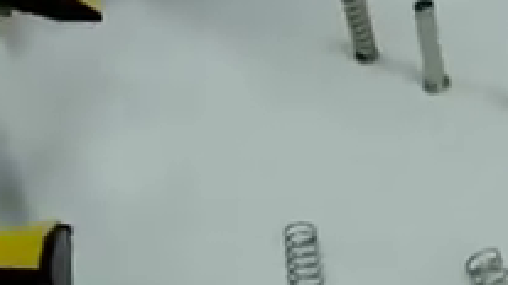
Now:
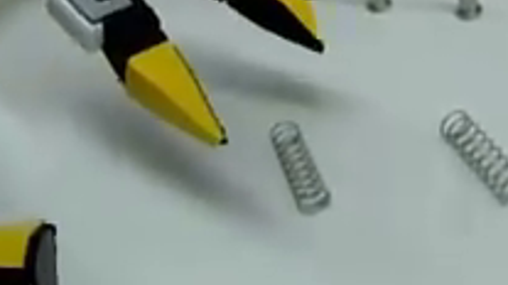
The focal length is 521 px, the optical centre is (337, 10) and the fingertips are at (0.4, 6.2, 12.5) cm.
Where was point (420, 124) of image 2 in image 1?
[450, 248]
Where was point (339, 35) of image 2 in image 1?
[386, 120]
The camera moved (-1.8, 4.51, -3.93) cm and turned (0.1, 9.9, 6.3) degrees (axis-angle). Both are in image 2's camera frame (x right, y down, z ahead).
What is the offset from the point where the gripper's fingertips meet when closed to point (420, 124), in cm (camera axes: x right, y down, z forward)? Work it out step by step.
Same point in image 1: (450, 248)
Lens distortion: too large to triangulate
Depth by eye ≈ 25.8 cm
Right of the camera = (x − centre x) × depth / focal length = (420 − 337) × 25.8 / 521 = 4.1 cm
Down from the camera = (y − centre y) × depth / focal length = (124 − 10) × 25.8 / 521 = 5.6 cm
Offset = (right, down, depth) − fingertips = (4.1, 5.6, 25.8) − (0.4, 6.2, 12.5) = (3.7, -0.6, 13.3) cm
If I closed now, would that point be between the fingertips? no
